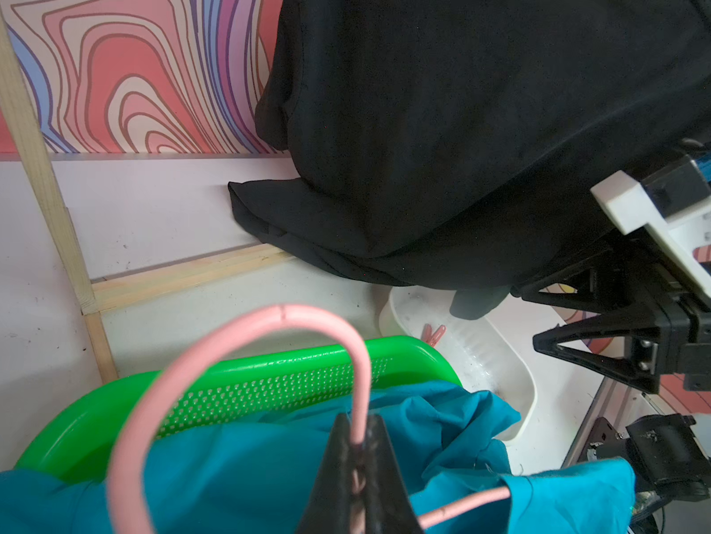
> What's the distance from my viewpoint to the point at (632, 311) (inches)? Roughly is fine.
About 8 in
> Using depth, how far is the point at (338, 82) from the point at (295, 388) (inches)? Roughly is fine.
About 13 in
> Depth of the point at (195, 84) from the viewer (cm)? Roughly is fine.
About 48 cm
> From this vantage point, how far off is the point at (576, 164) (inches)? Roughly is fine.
About 11 in
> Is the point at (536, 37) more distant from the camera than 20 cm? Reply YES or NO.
YES
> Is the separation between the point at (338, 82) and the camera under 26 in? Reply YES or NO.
YES
